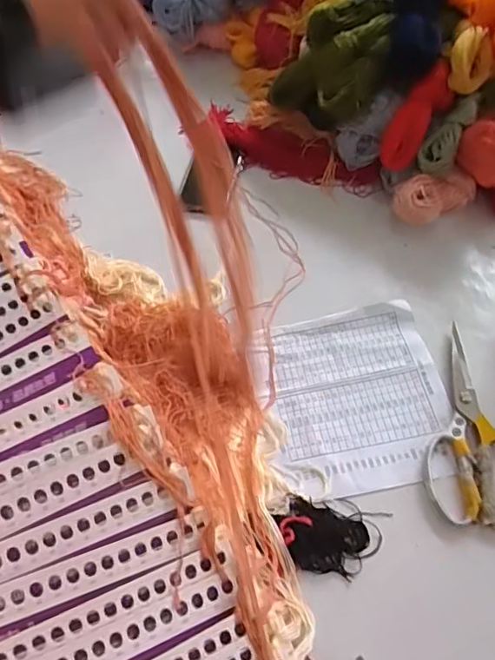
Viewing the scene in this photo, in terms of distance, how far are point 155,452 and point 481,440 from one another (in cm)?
32.3

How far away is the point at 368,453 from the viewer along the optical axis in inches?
20.96

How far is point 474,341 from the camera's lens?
596mm

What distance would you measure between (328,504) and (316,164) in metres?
0.467

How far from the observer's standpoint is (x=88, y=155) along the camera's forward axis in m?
0.891

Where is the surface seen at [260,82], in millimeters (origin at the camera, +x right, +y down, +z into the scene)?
(20, -396, 830)

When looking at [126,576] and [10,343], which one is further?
[10,343]

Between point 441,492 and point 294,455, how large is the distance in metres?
0.146

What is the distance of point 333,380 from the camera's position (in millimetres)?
580

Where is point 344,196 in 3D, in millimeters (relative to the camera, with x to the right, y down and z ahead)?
(135, -187, 727)

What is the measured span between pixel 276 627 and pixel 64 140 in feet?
2.624

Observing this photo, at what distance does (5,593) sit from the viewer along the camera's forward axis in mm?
390

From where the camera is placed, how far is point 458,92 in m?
0.629

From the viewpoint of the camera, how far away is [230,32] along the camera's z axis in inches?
34.51

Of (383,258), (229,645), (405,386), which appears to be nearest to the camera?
(229,645)

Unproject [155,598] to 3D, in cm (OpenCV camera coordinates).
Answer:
(-7.3, 21.5, 41.6)

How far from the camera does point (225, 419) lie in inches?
21.30

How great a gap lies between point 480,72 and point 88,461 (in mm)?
600

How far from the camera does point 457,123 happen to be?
63.8 cm

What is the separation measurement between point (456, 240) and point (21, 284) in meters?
0.529

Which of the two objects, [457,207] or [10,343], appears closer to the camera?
[10,343]

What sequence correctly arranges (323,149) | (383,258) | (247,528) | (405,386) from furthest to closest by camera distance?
(323,149) > (383,258) > (405,386) > (247,528)

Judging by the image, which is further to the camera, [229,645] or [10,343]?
[10,343]
